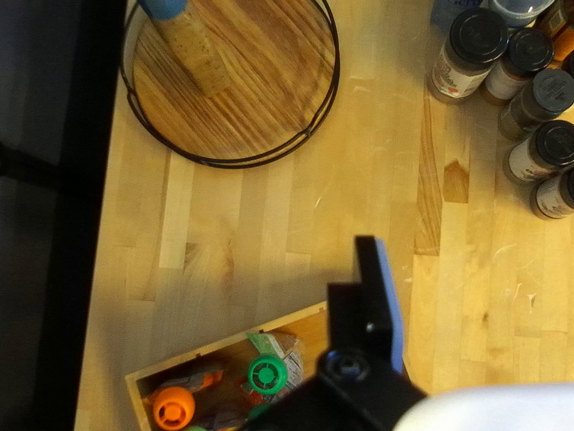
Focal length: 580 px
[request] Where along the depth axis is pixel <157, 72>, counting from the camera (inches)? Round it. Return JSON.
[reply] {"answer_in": 26}
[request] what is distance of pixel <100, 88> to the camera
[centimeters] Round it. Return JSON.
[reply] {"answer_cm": 94}
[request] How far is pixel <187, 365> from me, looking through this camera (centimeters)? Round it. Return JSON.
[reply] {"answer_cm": 59}
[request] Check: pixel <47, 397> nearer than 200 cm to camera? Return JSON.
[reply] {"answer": true}
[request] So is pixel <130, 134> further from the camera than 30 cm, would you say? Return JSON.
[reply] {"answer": true}
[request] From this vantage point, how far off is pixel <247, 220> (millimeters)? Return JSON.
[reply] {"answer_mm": 655}
